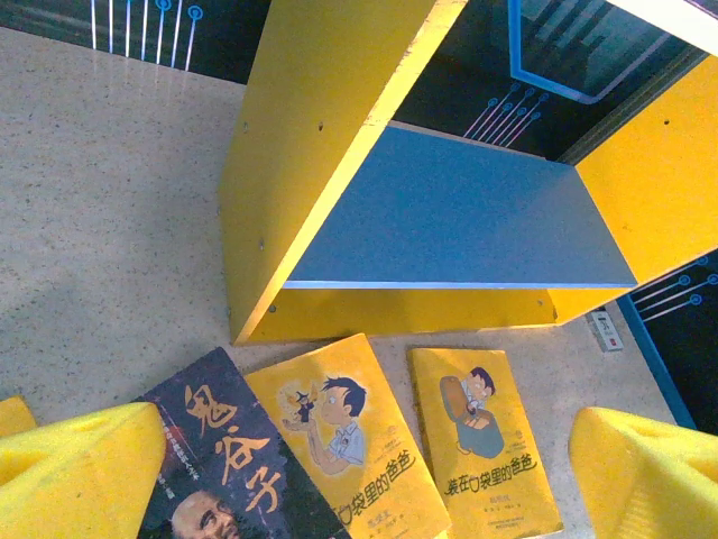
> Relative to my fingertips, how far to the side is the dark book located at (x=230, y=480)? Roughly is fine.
0.11 metres left
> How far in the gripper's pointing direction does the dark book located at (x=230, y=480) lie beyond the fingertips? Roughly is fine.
0.17 metres
